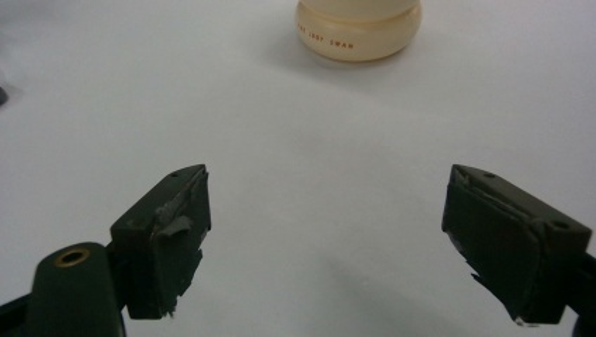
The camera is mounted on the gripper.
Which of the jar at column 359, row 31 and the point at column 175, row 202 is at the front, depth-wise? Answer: the point at column 175, row 202
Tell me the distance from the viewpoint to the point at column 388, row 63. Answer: 24.0cm
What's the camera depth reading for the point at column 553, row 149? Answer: 18.0cm
